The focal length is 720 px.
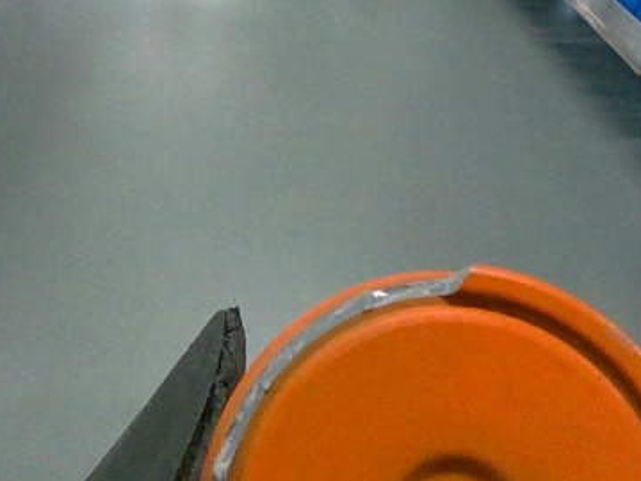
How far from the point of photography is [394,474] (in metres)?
0.064

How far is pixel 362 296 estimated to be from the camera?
72 millimetres

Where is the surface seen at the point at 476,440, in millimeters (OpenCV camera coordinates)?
(14, 18, 64)

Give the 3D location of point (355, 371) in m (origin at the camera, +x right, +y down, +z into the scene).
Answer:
(0.003, 0.012, 0.065)

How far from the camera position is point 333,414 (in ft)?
0.213

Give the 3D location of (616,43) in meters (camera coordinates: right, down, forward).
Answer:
(0.834, -0.556, 2.006)

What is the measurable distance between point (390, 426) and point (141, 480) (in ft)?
0.081

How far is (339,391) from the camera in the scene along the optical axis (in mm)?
65

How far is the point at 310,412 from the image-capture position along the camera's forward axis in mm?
65

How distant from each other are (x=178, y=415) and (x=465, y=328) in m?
0.032

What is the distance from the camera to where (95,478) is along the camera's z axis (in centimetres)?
7.2

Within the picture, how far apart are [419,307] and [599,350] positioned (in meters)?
0.017

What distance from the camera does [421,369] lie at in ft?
0.212

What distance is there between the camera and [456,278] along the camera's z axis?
0.226ft

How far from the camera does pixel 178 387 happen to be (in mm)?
81
